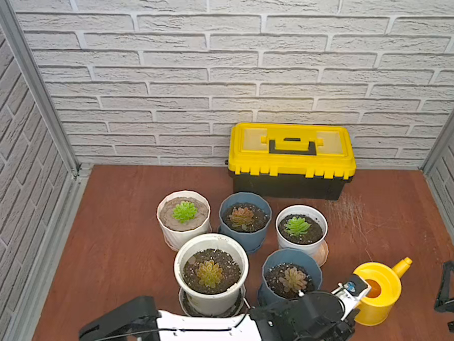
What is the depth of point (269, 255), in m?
0.876
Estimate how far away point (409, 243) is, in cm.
105.0
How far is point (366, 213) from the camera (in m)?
1.114
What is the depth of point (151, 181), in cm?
119.2
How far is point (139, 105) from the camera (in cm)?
109.0
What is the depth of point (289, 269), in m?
0.889
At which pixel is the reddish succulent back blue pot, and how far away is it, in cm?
(241, 217), 96.4 cm
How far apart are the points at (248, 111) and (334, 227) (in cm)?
42.6
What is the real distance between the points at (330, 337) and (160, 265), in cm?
50.1
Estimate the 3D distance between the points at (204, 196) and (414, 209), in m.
0.644
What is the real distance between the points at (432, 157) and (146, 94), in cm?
93.2
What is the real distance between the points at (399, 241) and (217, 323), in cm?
71.7
